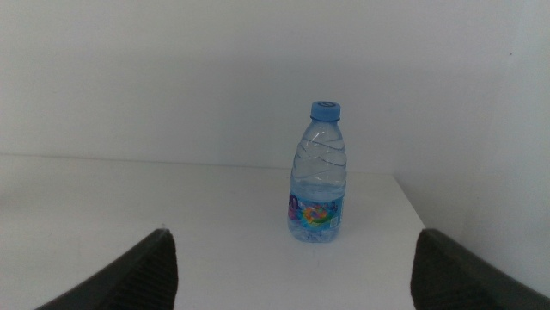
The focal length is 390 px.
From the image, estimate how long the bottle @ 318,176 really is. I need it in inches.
6.5
